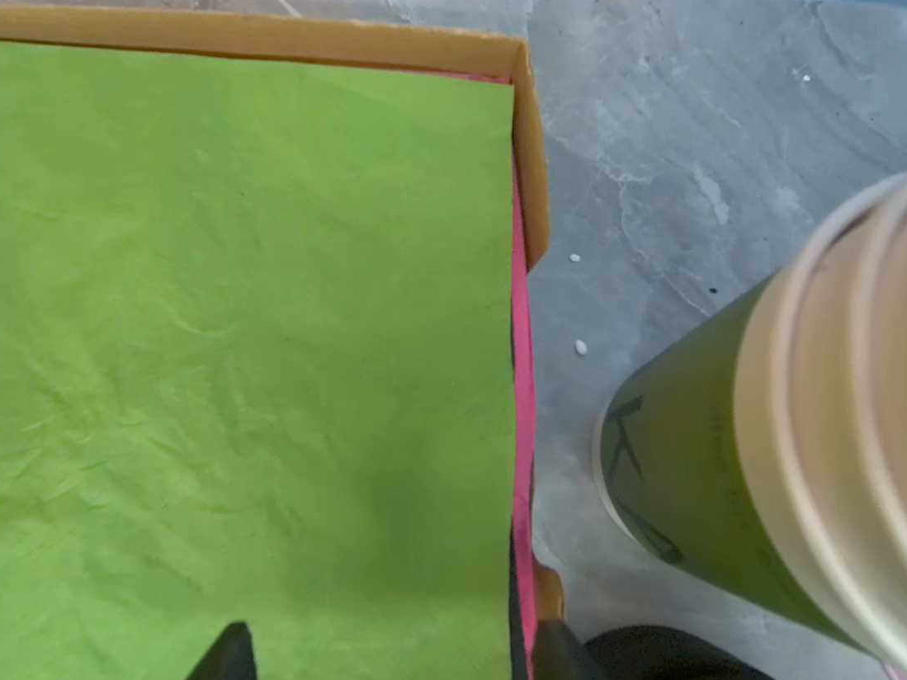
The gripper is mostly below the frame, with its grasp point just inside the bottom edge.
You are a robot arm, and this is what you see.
Input: The green napkin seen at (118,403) is on the left or the right of the end effector?
Output: left
Input: Project the fingertip-to-green napkin vector onto the approach axis: how long is it?
Output: around 6.3 cm
